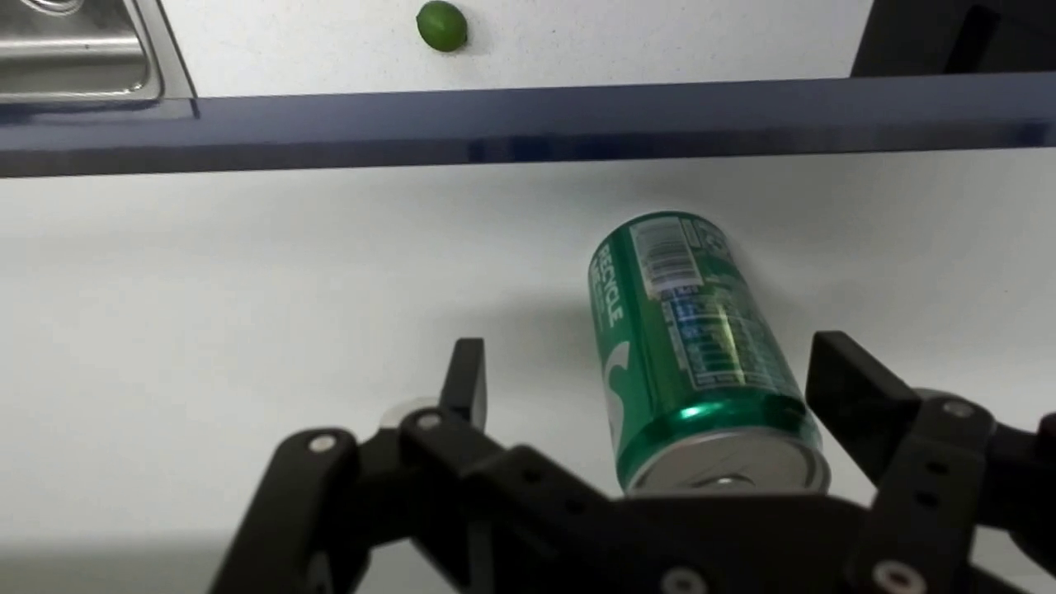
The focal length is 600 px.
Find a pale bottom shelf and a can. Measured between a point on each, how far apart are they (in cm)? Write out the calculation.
Pale bottom shelf: pixel (272, 287), depth ≈ 23.9 cm
Can: pixel (673, 329), depth ≈ 18.0 cm
Offset in the image plane ≈ 14.6 cm
Depth offset = 23.9 − 18.0 = 5.9 cm
Total distance = √(offset in the image plane² + depth offset²) = √(14.6² + 5.9²) = 15.7 cm
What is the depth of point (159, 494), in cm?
31.5
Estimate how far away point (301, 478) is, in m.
0.10
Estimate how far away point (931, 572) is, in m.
0.07
